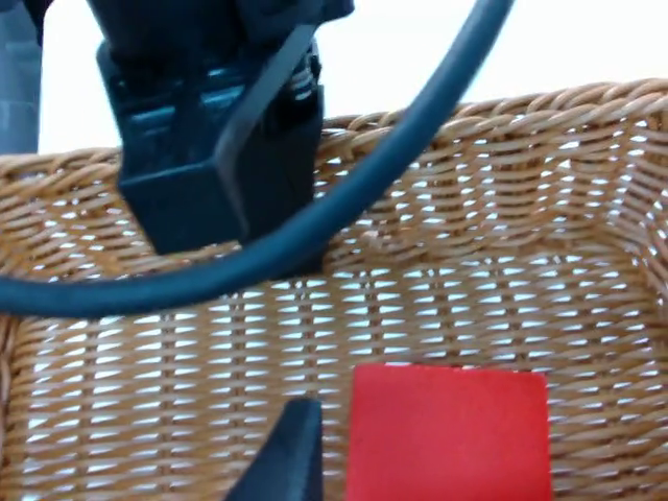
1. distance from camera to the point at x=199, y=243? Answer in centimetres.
approximately 14.6 centimetres
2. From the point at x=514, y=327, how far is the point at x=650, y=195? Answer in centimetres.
approximately 6.8 centimetres
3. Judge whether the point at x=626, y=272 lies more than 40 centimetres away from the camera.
no
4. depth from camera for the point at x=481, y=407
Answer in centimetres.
approximately 17.5 centimetres
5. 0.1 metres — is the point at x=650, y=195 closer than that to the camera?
no
